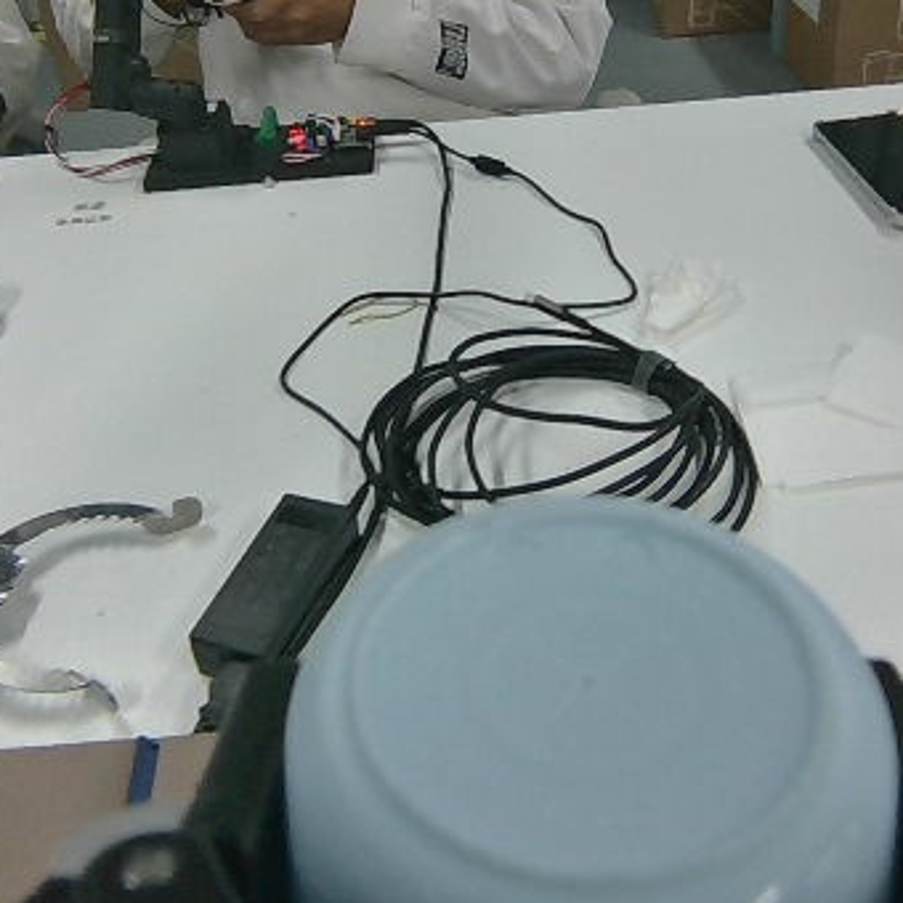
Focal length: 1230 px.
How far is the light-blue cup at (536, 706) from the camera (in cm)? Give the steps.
Actual size ≈ 5.9 cm
Opposite edges: (293, 706), (883, 706)
Size in the image = 883 − 293 = 590 px
Distance = focal length × actual size ÷ size in the image = 1230 × 5.9 ÷ 590 = 12.3 cm
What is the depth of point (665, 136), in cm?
105.2
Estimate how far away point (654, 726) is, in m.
0.117
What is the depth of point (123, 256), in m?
0.959
